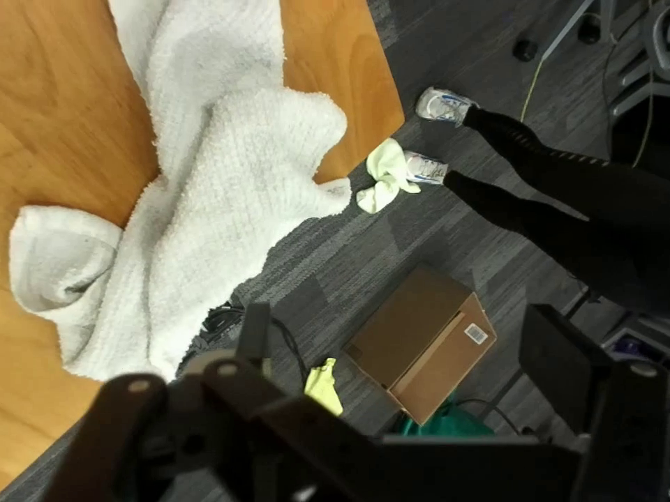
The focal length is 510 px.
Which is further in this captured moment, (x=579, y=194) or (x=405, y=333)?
(x=405, y=333)

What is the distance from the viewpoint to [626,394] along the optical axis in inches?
4.20

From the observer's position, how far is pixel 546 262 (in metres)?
2.674

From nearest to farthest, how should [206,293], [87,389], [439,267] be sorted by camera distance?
[206,293]
[87,389]
[439,267]

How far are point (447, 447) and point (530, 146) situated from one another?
1485 millimetres

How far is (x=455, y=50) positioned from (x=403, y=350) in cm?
103.6

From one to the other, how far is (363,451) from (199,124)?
221 millimetres

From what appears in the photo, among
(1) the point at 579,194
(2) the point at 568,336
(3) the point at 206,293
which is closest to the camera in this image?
(2) the point at 568,336

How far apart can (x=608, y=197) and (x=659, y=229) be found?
129 mm

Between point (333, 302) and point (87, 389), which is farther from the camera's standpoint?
point (333, 302)

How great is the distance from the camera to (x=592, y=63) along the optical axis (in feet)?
7.045

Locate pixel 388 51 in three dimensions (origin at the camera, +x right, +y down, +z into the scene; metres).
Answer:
(0.154, -0.583, 1.514)

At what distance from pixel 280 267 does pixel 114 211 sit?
1.371m

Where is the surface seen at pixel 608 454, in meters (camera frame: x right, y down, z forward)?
(0.044, 0.033, 0.086)

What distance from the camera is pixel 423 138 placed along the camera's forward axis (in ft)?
5.772

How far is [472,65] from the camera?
5.721ft

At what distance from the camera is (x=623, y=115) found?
7.966 feet

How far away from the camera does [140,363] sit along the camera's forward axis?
1.052ft

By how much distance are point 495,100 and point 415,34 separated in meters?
0.488

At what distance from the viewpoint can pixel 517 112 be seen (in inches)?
78.63

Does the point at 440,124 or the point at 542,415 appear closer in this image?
the point at 440,124

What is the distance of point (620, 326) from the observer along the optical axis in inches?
139.01

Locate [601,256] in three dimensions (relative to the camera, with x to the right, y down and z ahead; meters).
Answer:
(0.649, 0.015, 1.298)
